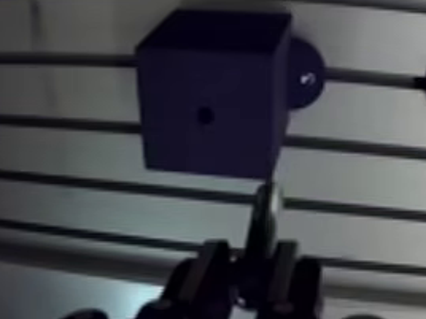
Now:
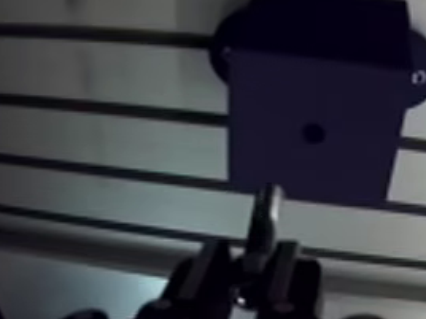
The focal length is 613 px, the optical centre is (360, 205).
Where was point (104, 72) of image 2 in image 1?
[64, 92]
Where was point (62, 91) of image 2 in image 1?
[32, 110]
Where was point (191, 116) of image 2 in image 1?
[134, 129]
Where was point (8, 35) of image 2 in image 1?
out of view
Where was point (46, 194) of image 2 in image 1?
[22, 206]
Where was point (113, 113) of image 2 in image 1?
[73, 128]
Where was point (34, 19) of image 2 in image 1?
[9, 49]
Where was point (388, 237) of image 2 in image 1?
[310, 236]
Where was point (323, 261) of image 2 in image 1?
hidden
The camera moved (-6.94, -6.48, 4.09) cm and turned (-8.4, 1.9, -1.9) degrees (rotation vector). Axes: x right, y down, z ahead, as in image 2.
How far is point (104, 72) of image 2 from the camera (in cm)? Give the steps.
Same point in image 1: (64, 92)
Lens distortion: too large to triangulate
Estimated depth ≈ 31.9 cm
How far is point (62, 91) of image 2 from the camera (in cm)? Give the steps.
Same point in image 1: (32, 110)
Lens distortion: too large to triangulate
Estimated depth ≈ 32.7 cm
